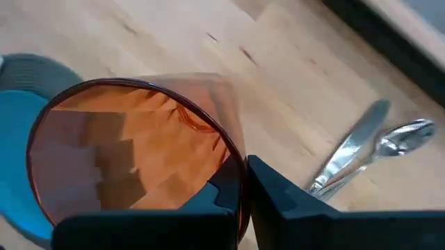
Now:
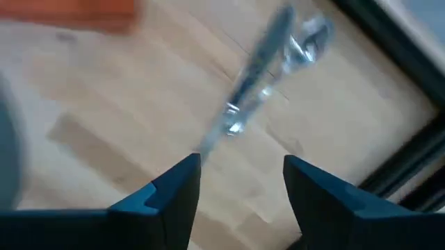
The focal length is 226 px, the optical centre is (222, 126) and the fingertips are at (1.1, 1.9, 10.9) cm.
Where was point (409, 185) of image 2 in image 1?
out of view
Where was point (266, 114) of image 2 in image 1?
[351, 194]
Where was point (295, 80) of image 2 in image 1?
[384, 167]
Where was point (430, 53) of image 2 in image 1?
out of view
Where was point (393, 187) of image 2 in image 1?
out of view
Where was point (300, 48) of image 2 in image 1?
[394, 141]
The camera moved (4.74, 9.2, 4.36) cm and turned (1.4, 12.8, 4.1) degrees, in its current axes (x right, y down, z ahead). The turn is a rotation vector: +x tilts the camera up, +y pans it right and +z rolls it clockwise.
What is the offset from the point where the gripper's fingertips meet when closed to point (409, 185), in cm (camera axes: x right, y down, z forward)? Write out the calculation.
Match in image 1: out of view, so can't triangulate
Depth ≈ 26.1 cm
Right of the camera ≈ 21.9 cm
Down from the camera ≈ 6.9 cm
Offset = (right, down, depth) − fingertips = (21.9, 6.9, 26.1) − (1.1, 1.9, 10.9) = (20.8, 5.0, 15.2) cm
Would the fingertips close on that exact spot? no
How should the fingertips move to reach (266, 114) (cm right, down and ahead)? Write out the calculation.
Match in image 1: (351, 194)
Lens distortion: small
With the camera's turn undone = (351, 194) rotated by (-1.4, -12.8, -4.1) degrees = (296, 186)
Parallax in y = 186 − 114 = 72 px
Pixels from centre = 186 − 126 = 60 px
Depth = (focal length × move down − pixels from centre × move ahead) / parallax = (226 × 9.2 − 60 × 4.36) / 72 = (2079.2 − 261.6) / 72 = 1817.6 / 72 = 25.2 cm
Right of the camera = (x − centre x) × depth / focal length = (266 − 222) × 25.2 / 226 = 4.9 cm
Down from the camera = (y − centre y) × depth / focal length = (114 − 126) × 25.2 / 226 = -1.3 cm
Offset = (right, down, depth) − fingertips = (4.9, -1.3, 25.2) − (1.1, 1.9, 10.9) = (3.8, -3.2, 14.3) cm
Would the fingertips close on that exact spot? no
